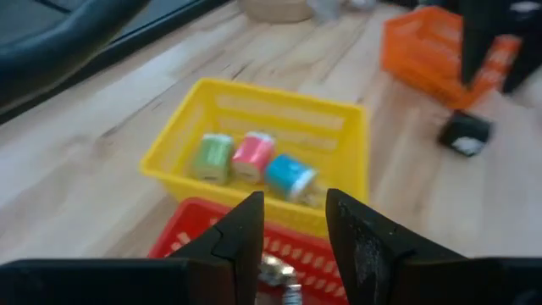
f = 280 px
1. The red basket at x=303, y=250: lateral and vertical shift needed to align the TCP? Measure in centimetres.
right 0.8, then down 5.2
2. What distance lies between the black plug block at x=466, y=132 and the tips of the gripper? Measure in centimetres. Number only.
24.4
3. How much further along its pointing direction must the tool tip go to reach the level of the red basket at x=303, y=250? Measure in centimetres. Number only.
3.5
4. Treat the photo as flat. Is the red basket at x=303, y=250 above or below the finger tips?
below
